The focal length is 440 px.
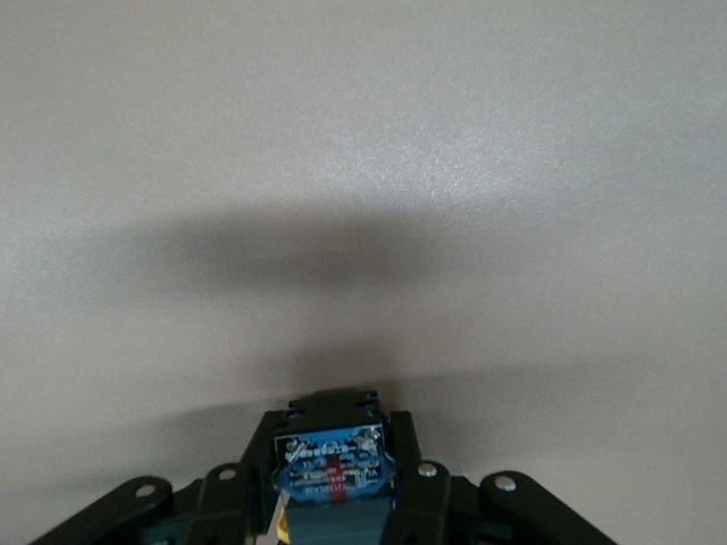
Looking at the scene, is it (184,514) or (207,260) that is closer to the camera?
(184,514)

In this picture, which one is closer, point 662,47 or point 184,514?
point 184,514

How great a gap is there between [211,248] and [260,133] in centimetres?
4.4

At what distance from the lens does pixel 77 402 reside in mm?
167

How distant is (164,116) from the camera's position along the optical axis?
0.499 feet

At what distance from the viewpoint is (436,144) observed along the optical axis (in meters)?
0.151

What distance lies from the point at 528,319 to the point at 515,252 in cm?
2.5

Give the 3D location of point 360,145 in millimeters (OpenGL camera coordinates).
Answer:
(-2, 44, -152)

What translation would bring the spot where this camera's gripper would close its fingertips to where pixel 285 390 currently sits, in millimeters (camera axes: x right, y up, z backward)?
(-19, 16, 0)

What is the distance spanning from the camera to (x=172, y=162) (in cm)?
15.4

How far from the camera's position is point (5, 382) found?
16.6 centimetres

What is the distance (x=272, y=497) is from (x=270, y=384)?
0.133 ft

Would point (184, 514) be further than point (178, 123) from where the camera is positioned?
No

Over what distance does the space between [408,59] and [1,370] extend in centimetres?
18.9

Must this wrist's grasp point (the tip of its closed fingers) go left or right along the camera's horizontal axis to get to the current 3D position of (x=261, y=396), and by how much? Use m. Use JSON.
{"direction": "left", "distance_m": 0.028}

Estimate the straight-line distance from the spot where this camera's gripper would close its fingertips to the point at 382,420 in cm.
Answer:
2.9

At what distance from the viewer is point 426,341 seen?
0.160 metres

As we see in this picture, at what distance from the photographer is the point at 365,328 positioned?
160mm

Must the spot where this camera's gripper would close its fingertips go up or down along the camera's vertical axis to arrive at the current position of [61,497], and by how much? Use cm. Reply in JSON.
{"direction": "down", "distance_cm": 2.9}

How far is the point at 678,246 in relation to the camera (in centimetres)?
15.4

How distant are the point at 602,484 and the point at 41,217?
0.231m

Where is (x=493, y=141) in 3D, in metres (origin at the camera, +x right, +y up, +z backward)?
(0.044, 0.046, -0.150)

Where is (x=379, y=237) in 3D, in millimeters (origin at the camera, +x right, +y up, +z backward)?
(5, 13, -156)

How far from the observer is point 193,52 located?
14.9cm

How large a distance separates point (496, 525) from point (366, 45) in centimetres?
14.6
